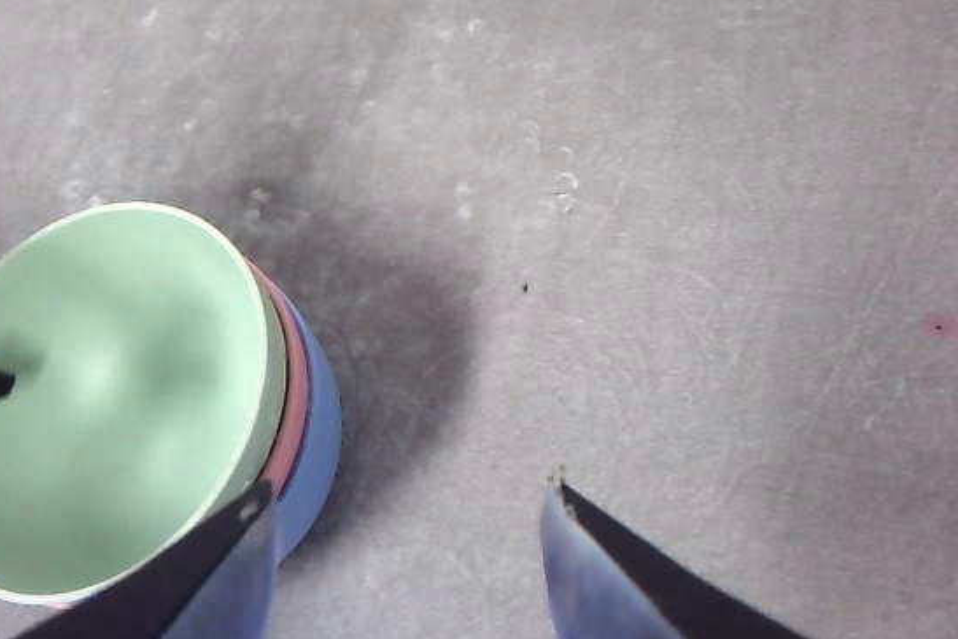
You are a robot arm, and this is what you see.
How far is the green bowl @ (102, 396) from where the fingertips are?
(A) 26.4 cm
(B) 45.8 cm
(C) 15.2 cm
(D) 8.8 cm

A

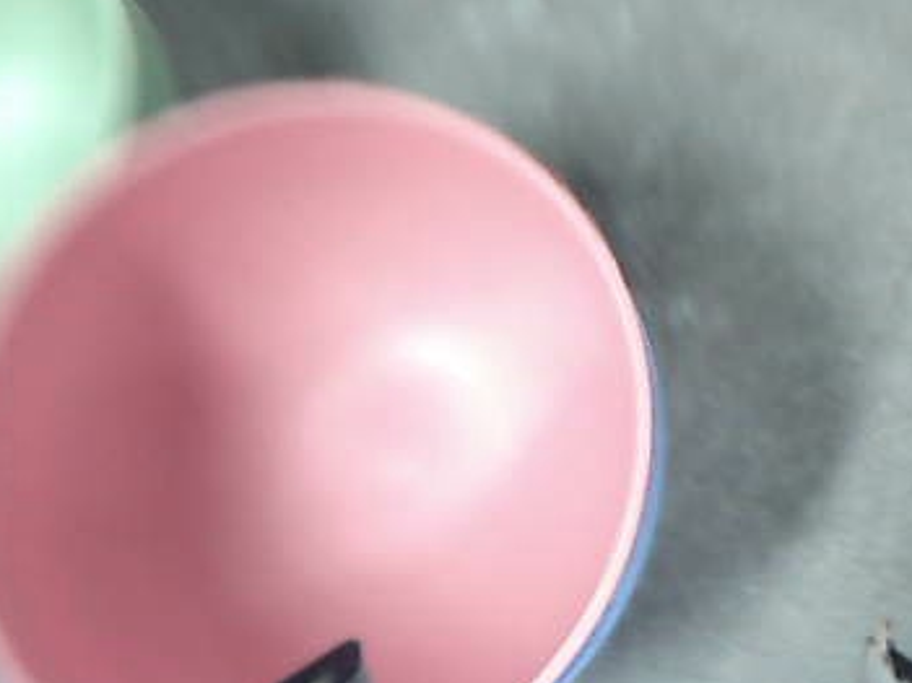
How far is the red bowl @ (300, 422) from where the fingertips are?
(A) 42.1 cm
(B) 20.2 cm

B

